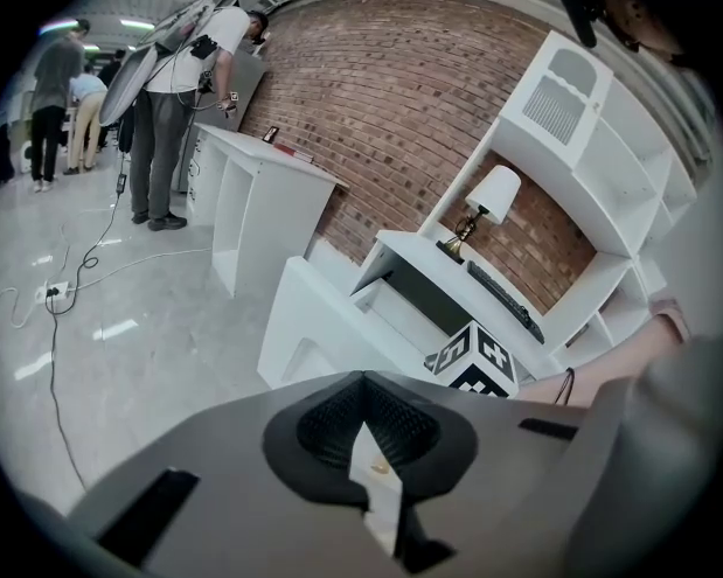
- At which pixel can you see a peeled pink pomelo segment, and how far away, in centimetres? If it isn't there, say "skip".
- skip
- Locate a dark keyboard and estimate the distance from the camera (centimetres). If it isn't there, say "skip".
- 501,294, 54.3 cm
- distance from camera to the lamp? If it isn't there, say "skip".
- The lamp sits about 48.0 cm away.
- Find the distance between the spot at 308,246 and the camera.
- Approximately 119.8 cm.
